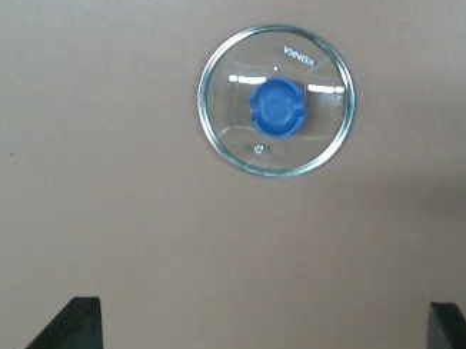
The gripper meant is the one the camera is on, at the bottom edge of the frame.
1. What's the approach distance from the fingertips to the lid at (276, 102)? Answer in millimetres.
410
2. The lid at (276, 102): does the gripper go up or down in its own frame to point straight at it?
up
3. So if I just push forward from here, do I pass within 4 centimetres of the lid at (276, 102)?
No
